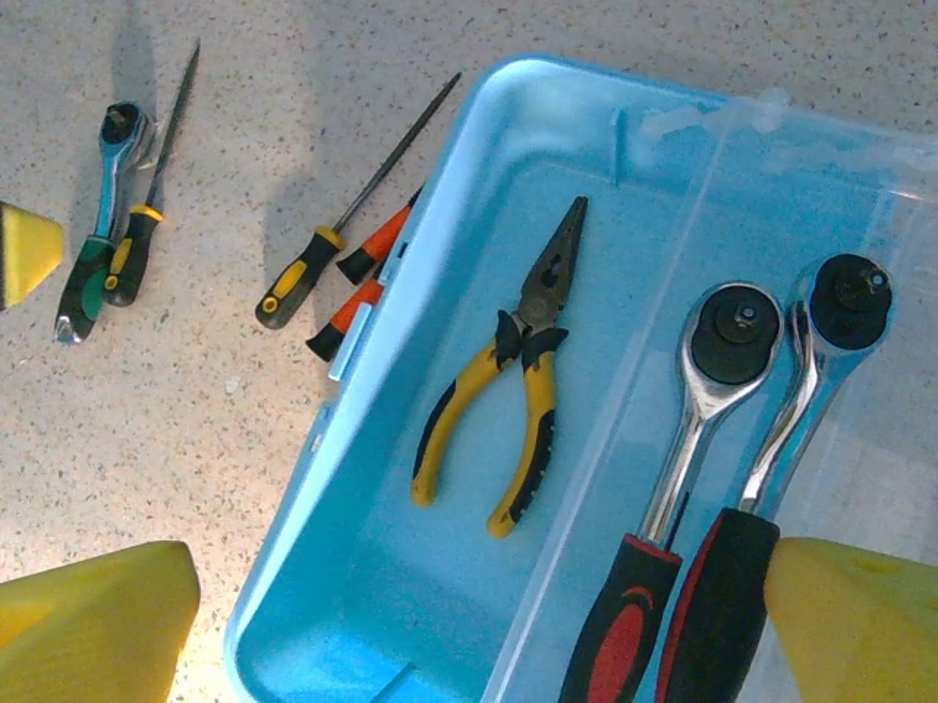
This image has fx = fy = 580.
Of the statements the yellow-and-black screwdriver at (x=282, y=300) is nearer or the ratchet at (x=730, y=337) is nearer, regarding closeness to the lens, which one is an error? Answer in JSON. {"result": "the yellow-and-black screwdriver is nearer"}
If you moved straight from the lens to each object at the same pace, which trip, to the pliers at (x=525, y=333) or the ratchet at (x=730, y=337), would be slower? Answer in JSON. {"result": "the pliers"}
If the yellow-and-black screwdriver at (x=282, y=300) were slid sideways to the farther side edge of the photo, which edge would it reach, right or left? Answer in JSON. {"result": "right"}
Were the yellow-and-black screwdriver at (x=282, y=300) and the ratchet at (x=730, y=337) swapped, would the camera then see the ratchet at (x=730, y=337) to the right or left of the yellow-and-black screwdriver at (x=282, y=300)? Answer in JSON. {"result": "left"}
If this photo were flipped vertically, top to bottom, would the ratchet at (x=730, y=337) be on the left or right side of the pliers at (x=525, y=333)? Answer in JSON. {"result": "right"}
